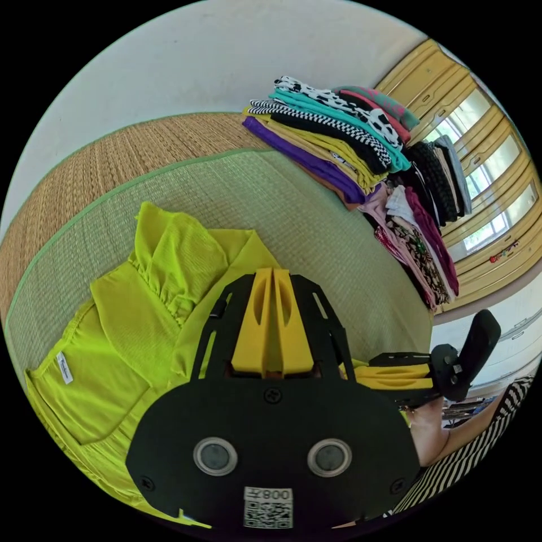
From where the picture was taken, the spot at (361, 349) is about 21 centimeters away.
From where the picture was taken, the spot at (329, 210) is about 29 centimeters away.
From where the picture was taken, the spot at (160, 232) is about 13 centimeters away.
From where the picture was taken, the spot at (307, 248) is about 23 centimeters away.
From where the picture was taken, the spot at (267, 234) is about 21 centimeters away.
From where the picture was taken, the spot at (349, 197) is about 29 centimeters away.
